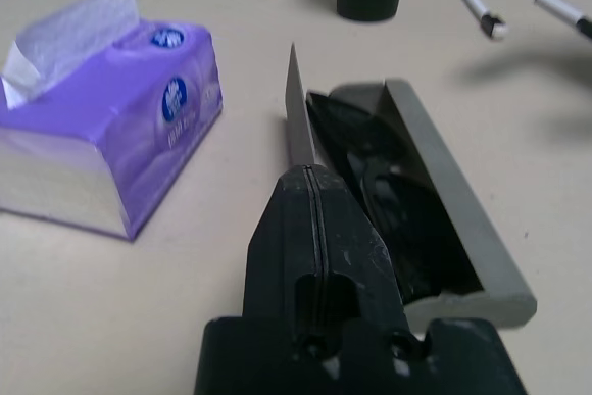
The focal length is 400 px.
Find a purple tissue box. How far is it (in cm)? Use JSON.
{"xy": [88, 156], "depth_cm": 16.8}
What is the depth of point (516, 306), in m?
0.148
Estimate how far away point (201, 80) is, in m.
0.238
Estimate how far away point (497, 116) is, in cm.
26.8
